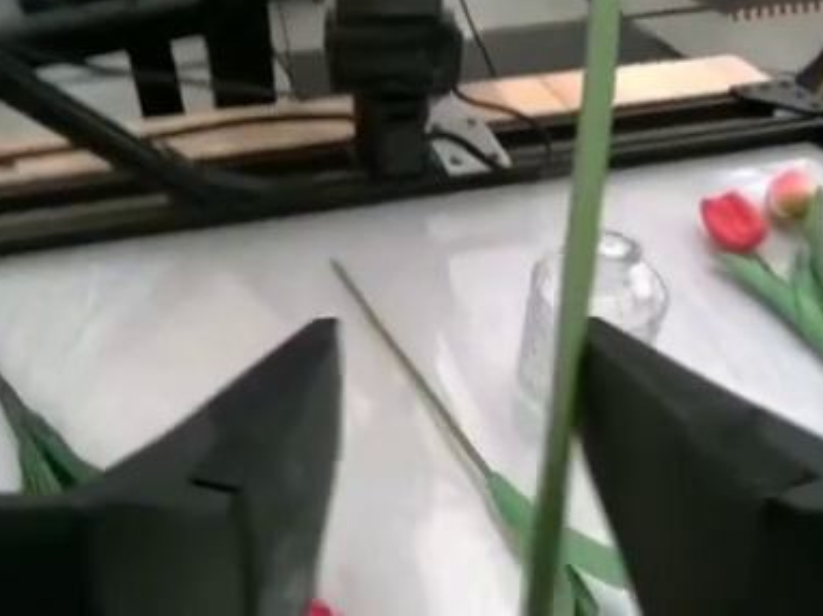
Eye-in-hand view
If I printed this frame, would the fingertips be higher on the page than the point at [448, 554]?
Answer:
Yes.
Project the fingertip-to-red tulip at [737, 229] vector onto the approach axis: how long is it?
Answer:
0.336 m more.
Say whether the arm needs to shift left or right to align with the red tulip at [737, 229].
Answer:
Going by the photo, right.
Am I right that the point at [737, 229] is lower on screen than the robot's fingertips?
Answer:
No.
